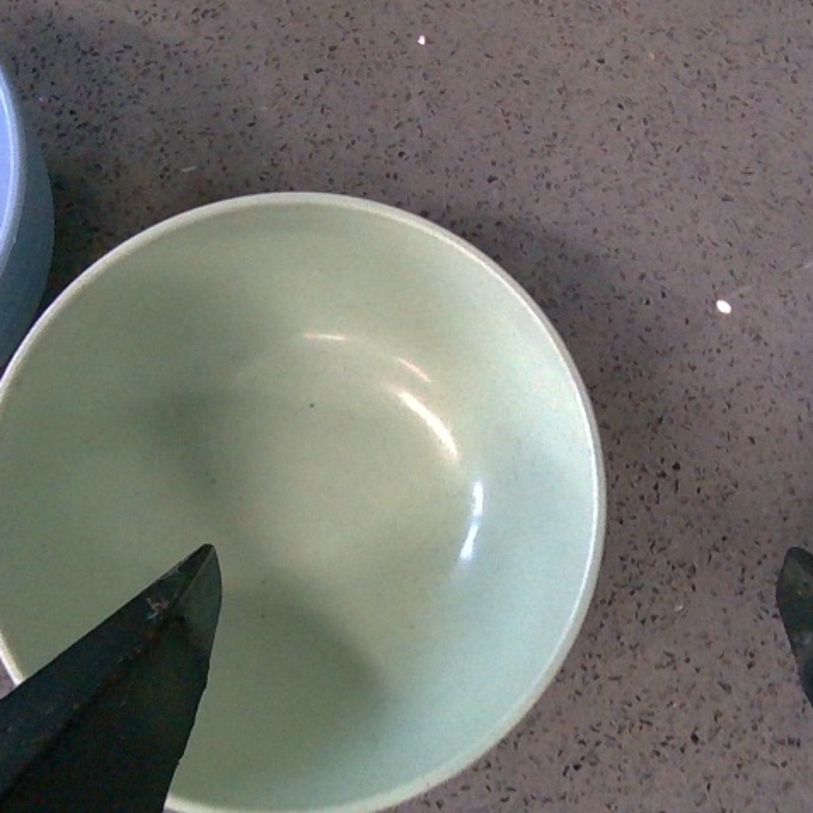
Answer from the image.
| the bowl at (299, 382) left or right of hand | left |
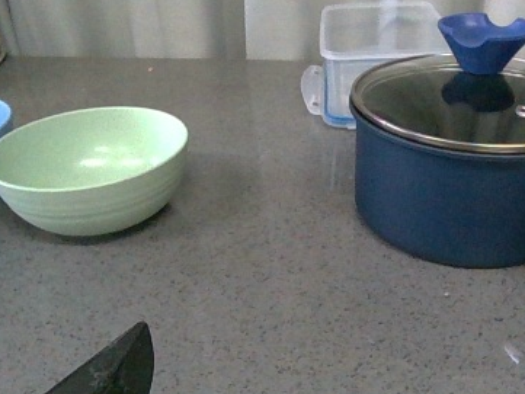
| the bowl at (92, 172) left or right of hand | left |
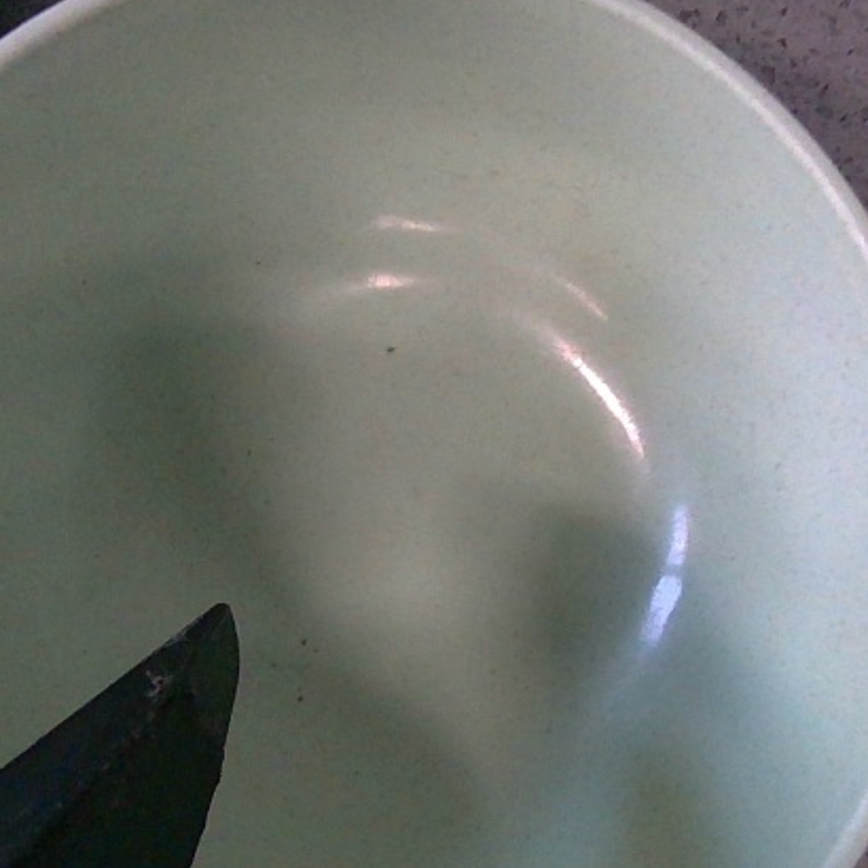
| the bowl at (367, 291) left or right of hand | left |
